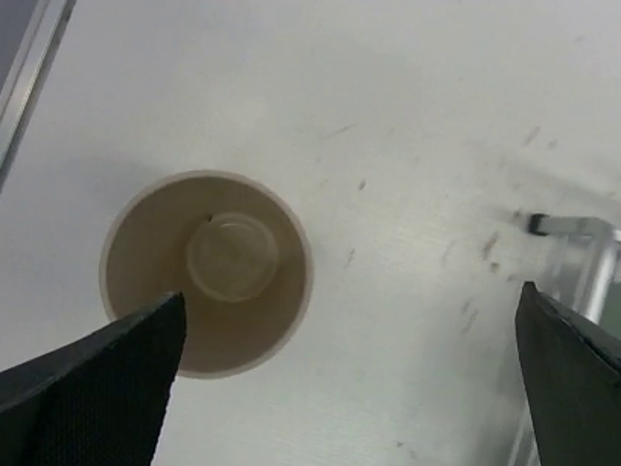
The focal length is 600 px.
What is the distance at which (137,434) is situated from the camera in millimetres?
123

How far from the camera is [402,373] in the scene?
15.21 inches

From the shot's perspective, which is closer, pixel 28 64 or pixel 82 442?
pixel 82 442

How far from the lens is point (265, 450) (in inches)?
15.11

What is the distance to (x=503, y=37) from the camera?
385 millimetres

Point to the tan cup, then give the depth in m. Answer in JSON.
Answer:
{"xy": [206, 271], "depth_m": 0.373}

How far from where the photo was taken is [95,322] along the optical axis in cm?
38.0

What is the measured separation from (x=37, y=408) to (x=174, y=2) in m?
0.336

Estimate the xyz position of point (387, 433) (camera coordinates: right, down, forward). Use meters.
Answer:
(0.051, 0.131, 0.387)

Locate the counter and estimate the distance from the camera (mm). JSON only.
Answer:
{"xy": [420, 87], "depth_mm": 383}

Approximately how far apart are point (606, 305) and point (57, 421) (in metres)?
0.321

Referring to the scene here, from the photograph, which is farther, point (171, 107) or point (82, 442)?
point (171, 107)

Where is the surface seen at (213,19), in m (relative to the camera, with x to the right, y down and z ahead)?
(-0.060, -0.134, 0.378)

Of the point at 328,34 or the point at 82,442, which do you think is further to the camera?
the point at 328,34

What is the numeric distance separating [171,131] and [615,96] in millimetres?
299

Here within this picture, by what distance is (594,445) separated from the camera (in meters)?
0.096

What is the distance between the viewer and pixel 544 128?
38.8cm

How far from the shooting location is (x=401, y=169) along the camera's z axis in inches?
15.11

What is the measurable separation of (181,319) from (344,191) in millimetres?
245
